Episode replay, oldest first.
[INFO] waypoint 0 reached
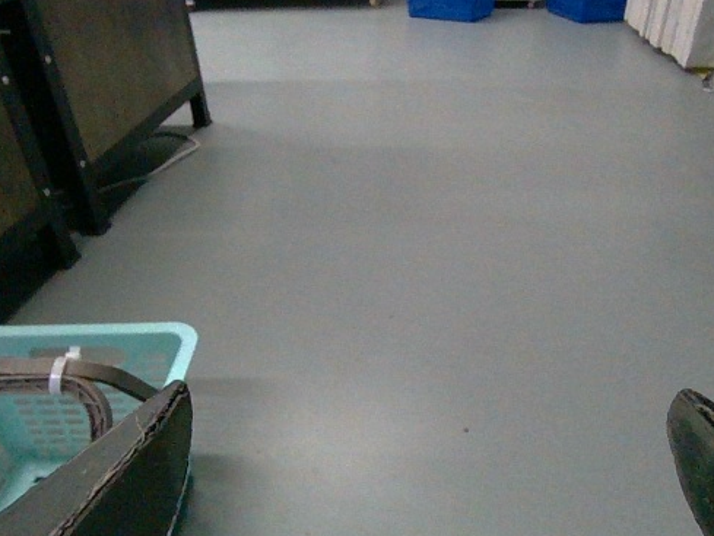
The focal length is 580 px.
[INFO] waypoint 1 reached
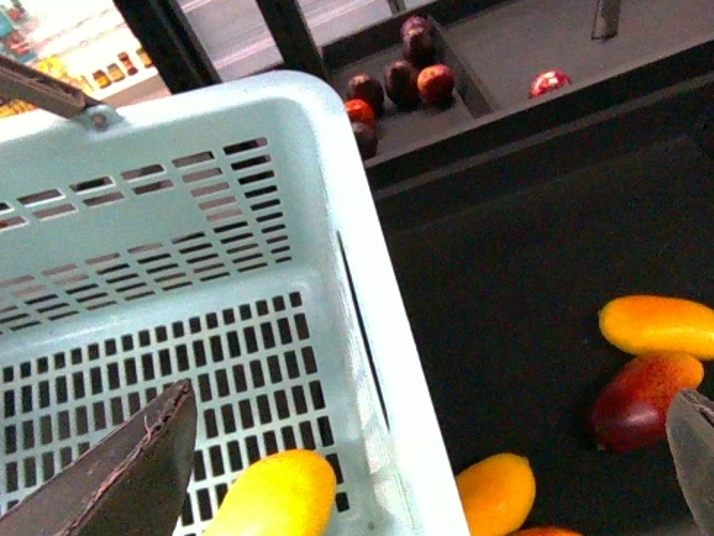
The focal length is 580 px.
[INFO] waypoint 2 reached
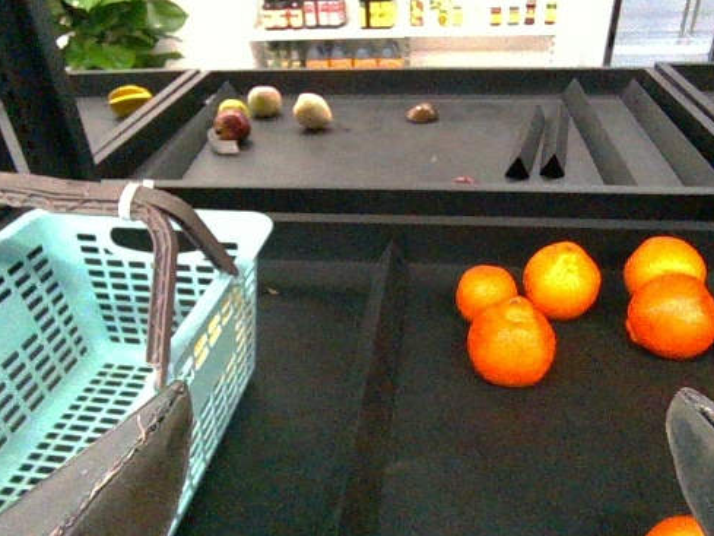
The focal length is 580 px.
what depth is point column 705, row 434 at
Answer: 8.7 centimetres.
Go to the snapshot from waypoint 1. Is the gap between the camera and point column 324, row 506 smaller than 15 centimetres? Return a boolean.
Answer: False
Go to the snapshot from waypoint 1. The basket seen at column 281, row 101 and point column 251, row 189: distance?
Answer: 7.3 centimetres.
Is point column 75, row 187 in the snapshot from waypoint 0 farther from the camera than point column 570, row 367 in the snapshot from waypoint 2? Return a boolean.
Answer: True
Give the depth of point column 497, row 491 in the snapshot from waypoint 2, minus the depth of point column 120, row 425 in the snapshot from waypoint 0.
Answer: 45.1 centimetres.
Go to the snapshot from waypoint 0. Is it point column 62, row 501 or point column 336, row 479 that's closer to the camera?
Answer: Point column 62, row 501.
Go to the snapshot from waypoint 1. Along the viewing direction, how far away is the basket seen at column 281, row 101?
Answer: 31.7 centimetres.
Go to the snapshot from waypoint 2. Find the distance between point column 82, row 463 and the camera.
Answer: 7.8 centimetres.
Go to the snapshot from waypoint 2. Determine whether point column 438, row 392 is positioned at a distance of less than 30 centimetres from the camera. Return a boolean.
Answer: False
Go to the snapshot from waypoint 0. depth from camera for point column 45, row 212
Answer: 109.2 centimetres.
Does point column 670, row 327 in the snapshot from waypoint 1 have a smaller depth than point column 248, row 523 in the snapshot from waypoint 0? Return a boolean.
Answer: True
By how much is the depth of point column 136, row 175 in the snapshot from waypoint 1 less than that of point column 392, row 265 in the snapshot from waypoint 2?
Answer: 43.3 centimetres.
